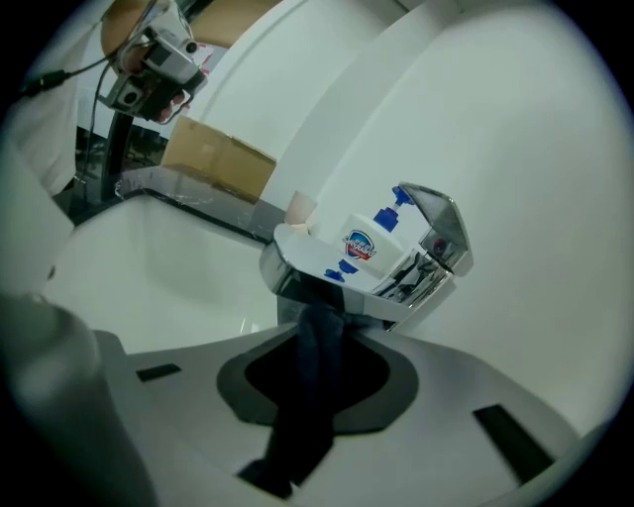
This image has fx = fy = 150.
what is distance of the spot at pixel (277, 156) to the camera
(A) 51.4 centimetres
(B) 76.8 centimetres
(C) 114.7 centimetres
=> (B) 76.8 centimetres
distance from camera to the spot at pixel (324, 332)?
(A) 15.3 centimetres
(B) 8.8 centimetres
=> (B) 8.8 centimetres
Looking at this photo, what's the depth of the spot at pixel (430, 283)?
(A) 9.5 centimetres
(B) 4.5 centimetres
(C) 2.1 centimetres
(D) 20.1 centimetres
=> (A) 9.5 centimetres
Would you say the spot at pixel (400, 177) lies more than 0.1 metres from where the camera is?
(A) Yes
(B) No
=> (A) Yes
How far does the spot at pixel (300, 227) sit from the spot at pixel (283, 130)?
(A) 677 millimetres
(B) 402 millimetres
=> (A) 677 millimetres
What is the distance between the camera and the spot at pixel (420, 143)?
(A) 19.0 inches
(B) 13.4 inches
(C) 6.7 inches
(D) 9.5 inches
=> (D) 9.5 inches
